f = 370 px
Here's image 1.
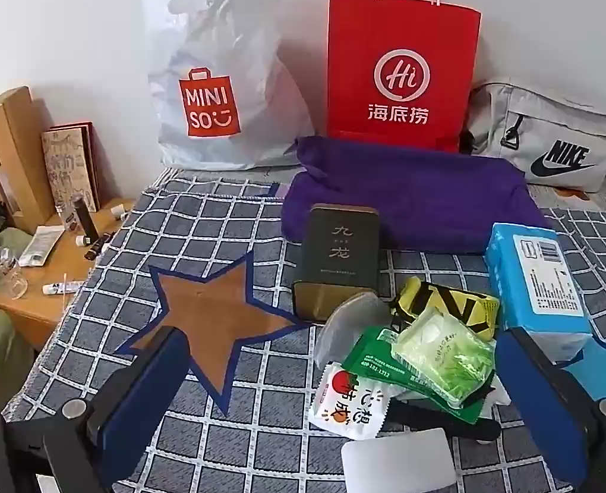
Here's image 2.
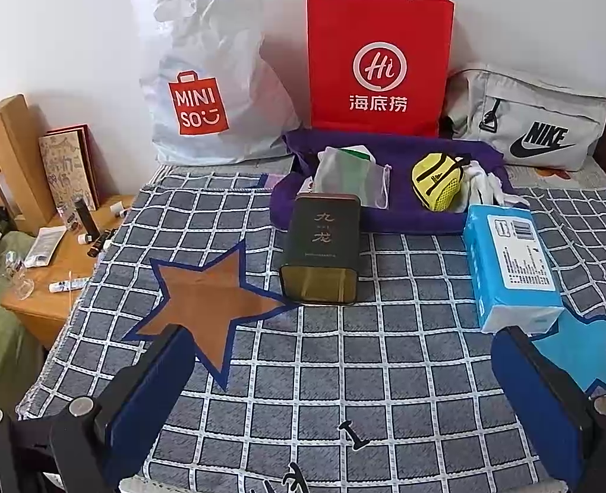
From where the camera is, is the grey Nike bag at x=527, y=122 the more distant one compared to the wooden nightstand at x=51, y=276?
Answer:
No
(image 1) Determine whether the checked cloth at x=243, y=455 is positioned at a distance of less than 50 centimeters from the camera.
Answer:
Yes
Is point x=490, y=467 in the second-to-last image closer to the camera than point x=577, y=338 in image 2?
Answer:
Yes
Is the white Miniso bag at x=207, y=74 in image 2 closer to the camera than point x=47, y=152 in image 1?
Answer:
Yes
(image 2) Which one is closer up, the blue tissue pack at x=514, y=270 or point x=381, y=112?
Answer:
blue tissue pack at x=514, y=270
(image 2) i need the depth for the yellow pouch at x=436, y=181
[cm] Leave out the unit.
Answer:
46.4
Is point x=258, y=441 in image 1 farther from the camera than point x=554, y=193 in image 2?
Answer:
No
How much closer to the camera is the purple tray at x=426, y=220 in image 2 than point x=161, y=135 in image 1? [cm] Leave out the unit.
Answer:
10.3
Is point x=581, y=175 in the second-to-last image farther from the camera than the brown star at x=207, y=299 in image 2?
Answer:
Yes
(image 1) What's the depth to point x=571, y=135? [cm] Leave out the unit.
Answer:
48.6
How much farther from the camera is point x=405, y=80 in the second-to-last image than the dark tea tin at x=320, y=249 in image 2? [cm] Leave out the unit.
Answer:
12.3
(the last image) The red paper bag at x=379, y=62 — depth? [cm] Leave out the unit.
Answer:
51.1
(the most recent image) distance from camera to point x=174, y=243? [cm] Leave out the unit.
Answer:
47.7
